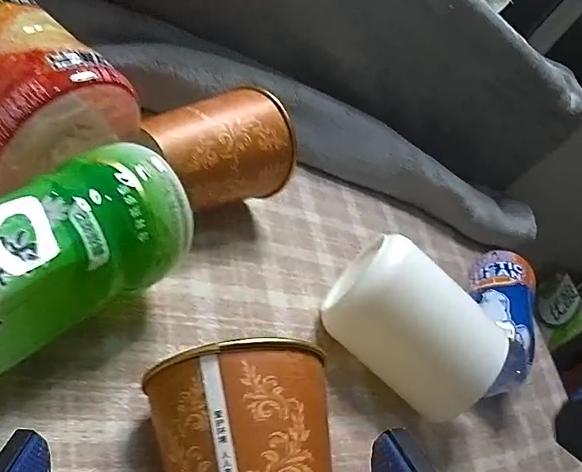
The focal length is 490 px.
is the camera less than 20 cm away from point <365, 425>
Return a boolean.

False

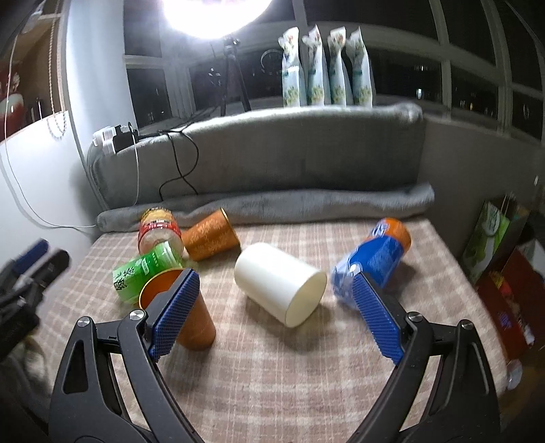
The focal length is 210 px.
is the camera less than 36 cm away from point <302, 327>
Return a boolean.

True

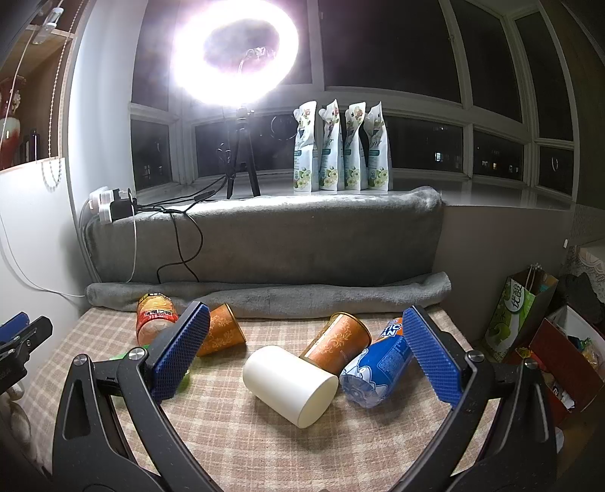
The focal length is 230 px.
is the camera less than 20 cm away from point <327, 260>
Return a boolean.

False

